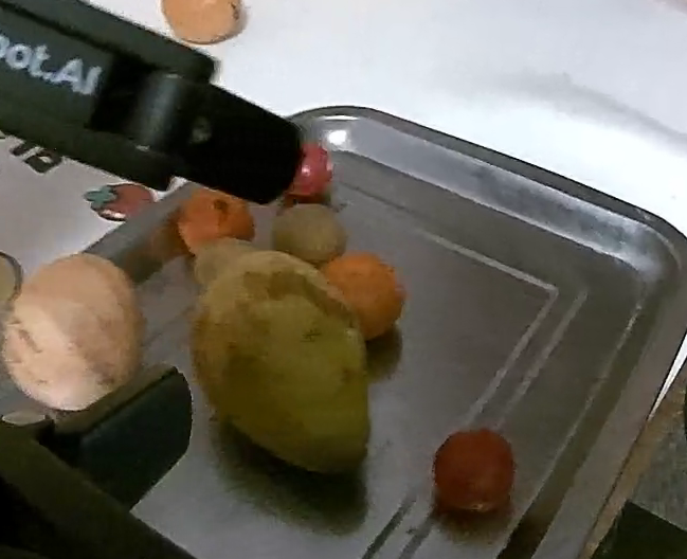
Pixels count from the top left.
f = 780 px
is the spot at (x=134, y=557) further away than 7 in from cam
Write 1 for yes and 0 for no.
0
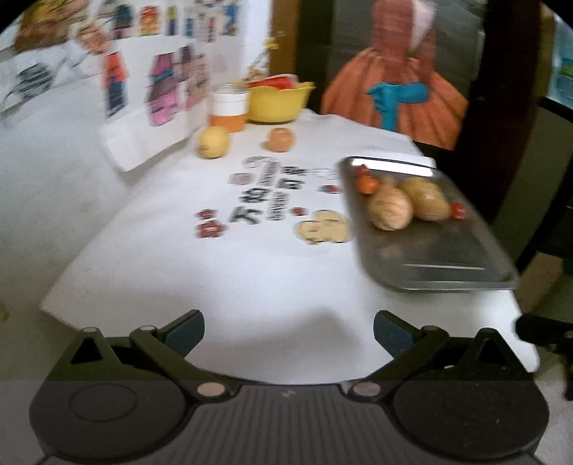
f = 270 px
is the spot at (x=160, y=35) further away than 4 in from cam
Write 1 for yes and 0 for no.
1
